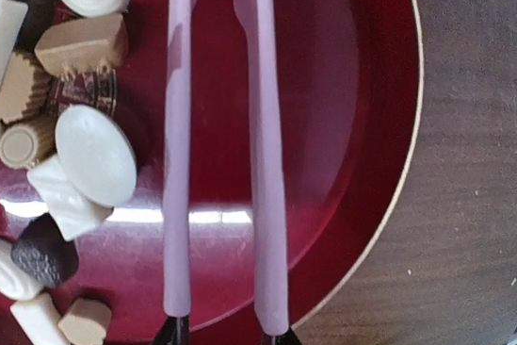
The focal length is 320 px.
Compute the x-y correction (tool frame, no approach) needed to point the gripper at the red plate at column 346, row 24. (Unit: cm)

right by 5.0 cm, then up by 8.9 cm

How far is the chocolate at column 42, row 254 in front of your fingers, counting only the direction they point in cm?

~3.0 cm

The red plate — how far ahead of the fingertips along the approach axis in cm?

~6.7 cm

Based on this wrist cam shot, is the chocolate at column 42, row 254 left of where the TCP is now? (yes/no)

yes

